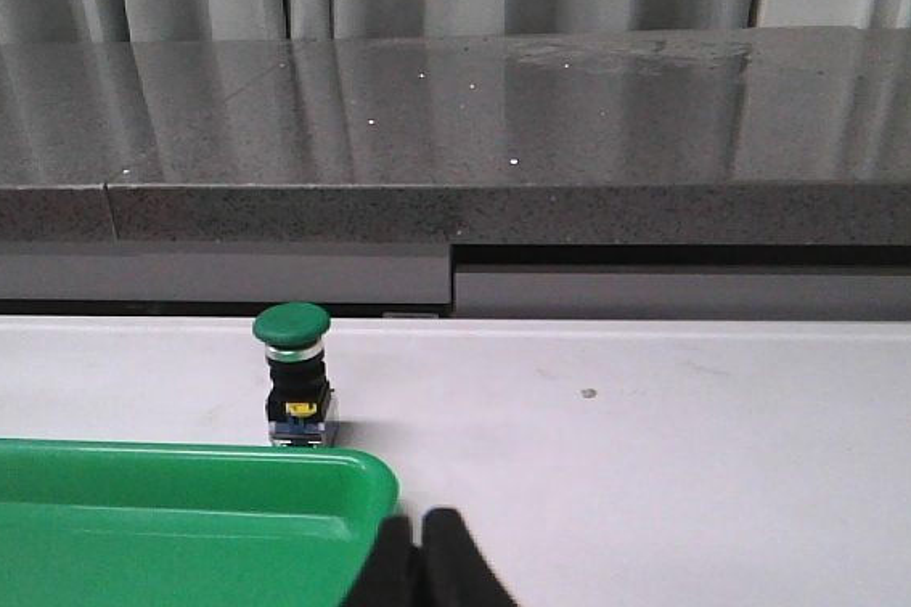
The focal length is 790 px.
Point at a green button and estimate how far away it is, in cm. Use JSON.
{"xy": [286, 326], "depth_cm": 38.6}
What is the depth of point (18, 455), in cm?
39.2
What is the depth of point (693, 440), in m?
0.422
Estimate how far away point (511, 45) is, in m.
0.942
